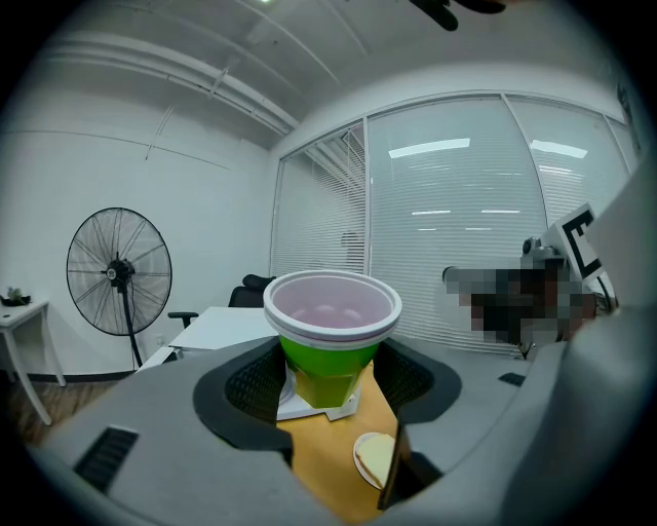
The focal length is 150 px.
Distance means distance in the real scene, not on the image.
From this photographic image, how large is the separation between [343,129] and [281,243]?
1.406 m

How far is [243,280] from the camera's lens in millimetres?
1510

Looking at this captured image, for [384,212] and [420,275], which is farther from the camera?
[384,212]

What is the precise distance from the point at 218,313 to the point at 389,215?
1.108 meters

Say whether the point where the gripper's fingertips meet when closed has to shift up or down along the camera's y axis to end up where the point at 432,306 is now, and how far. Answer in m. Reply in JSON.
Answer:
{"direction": "down", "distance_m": 0.243}

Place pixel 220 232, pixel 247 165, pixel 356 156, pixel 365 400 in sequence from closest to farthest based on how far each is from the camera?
pixel 365 400 → pixel 356 156 → pixel 220 232 → pixel 247 165

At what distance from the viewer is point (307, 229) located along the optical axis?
1.512m

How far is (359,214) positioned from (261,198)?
1519mm

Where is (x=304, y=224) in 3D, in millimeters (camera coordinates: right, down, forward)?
(-249, -348, 1540)

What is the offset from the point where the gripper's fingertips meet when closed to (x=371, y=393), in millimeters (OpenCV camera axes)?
(145, 439, 337)

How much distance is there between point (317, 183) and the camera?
1.469m

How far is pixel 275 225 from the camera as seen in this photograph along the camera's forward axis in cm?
185.3

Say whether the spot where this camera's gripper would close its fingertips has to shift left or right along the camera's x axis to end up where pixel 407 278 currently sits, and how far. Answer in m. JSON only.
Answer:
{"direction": "right", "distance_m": 0.499}

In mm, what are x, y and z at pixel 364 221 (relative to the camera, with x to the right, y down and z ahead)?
(270, -280, 1128)

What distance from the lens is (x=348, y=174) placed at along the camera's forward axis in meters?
1.251

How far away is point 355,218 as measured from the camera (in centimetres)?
118.8

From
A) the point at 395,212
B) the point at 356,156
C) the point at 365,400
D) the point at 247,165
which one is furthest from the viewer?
the point at 247,165

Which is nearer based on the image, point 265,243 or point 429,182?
point 429,182

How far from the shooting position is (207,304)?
4.798 ft

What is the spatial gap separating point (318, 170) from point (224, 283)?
1.662m

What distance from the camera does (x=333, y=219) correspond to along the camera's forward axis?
1.323 m

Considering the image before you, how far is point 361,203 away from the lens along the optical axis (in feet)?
3.790

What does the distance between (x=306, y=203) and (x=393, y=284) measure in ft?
3.755

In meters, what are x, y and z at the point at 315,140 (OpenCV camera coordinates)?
(-0.150, -1.351, 1.511)

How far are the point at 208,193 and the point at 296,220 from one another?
1090 millimetres

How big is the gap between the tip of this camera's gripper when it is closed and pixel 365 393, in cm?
56.7

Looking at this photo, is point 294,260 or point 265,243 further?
point 265,243
